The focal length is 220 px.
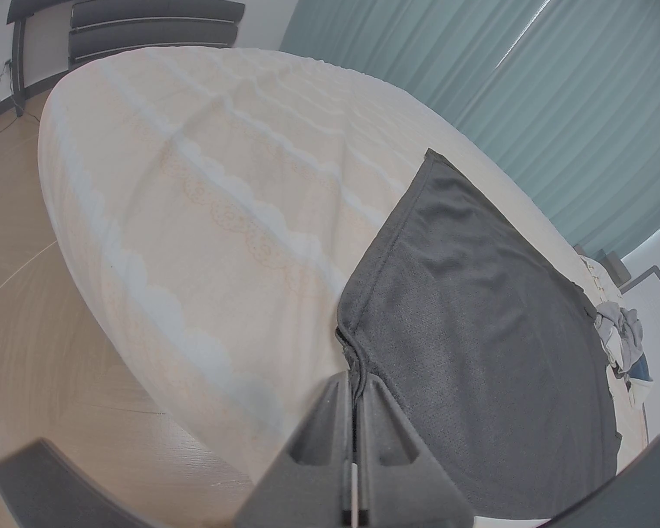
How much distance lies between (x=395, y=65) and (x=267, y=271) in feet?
6.02

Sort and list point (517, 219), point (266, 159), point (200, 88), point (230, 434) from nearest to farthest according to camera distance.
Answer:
point (230, 434)
point (266, 159)
point (200, 88)
point (517, 219)

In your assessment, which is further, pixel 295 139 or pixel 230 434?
pixel 295 139

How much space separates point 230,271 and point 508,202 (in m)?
0.68

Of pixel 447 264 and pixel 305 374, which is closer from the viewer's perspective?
pixel 305 374

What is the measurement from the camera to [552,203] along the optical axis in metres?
1.09

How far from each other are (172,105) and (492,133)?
1.70 metres

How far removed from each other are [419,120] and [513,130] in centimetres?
110.7

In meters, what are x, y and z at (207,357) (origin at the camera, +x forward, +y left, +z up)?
(0.087, 0.053, -0.039)

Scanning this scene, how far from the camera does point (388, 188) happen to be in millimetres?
215

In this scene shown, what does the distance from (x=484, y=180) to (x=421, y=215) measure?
1.469 feet

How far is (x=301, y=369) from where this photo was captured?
0.315ft

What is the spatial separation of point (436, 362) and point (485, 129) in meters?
1.68

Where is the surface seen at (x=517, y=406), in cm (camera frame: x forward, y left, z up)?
(12.0, -14.2, -11.2)

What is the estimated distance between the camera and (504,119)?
1021 mm

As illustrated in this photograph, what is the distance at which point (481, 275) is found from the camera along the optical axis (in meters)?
0.19

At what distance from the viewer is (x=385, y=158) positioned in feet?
0.84

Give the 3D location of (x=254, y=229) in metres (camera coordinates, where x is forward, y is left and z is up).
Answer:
(0.124, 0.043, 0.019)

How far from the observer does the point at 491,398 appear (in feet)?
0.38

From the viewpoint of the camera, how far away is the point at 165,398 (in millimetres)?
80

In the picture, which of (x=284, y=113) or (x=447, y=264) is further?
(x=284, y=113)

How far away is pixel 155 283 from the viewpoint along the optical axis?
0.09 meters

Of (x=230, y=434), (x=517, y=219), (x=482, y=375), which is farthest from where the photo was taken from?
(x=517, y=219)
